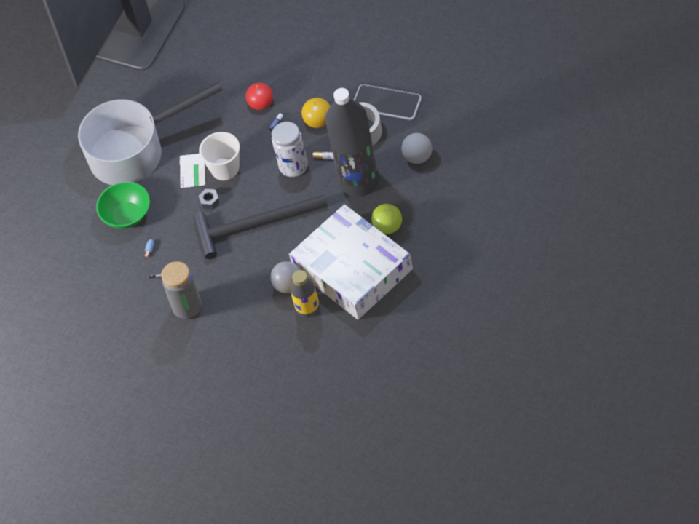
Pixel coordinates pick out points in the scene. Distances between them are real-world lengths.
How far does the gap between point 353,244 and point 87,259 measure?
0.596 metres

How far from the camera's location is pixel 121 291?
4.777 m

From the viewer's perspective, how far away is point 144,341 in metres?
4.699

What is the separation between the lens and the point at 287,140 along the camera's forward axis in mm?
4783

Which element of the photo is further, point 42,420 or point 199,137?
point 199,137

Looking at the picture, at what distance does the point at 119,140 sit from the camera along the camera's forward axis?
16.394 ft

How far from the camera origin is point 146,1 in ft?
17.074

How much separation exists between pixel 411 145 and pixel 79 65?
2.531ft

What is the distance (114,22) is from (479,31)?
829mm

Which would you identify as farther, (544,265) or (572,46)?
(572,46)

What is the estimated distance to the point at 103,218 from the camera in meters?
4.854

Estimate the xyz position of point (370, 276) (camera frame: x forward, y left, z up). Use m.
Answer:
(4.646, -0.045, -0.031)

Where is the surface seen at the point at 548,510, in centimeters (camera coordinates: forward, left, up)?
(436.7, -39.1, -48.9)

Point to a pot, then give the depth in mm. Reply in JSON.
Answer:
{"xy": [128, 137], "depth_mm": 4998}

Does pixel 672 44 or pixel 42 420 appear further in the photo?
pixel 672 44

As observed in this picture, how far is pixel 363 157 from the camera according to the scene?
4.727 m

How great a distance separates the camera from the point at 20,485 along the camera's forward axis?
4545 millimetres

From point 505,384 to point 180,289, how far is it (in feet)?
2.302

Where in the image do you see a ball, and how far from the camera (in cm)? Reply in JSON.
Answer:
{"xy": [416, 148], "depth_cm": 481.2}
